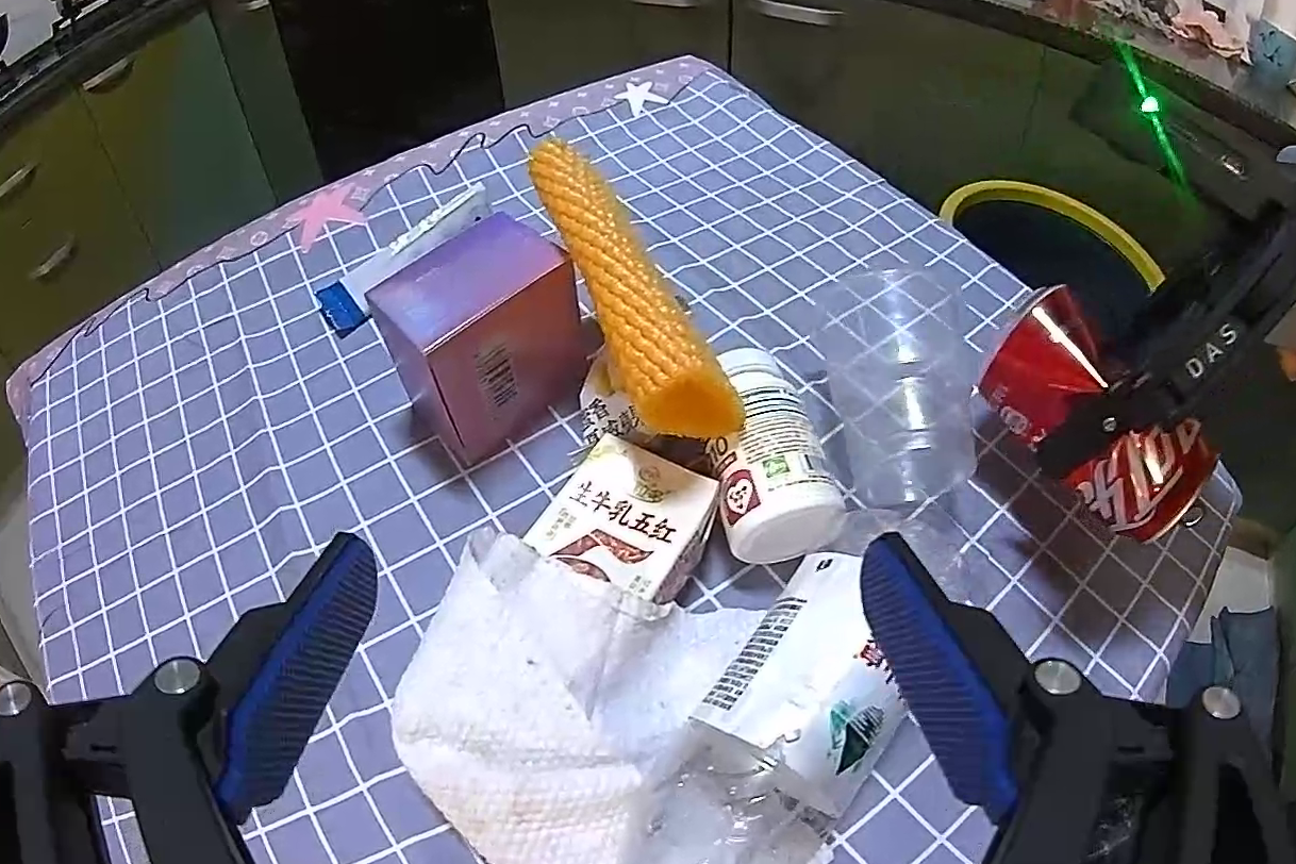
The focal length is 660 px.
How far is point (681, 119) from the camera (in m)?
0.495
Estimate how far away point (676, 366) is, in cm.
21.5
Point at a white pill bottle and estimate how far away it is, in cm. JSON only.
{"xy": [779, 499], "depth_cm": 22.6}
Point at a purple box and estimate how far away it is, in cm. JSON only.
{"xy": [483, 336], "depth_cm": 26.1}
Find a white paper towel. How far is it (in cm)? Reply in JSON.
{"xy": [543, 692], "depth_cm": 18.8}
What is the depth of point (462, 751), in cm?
17.7
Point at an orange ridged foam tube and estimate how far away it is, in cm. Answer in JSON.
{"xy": [666, 369], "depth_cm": 21.5}
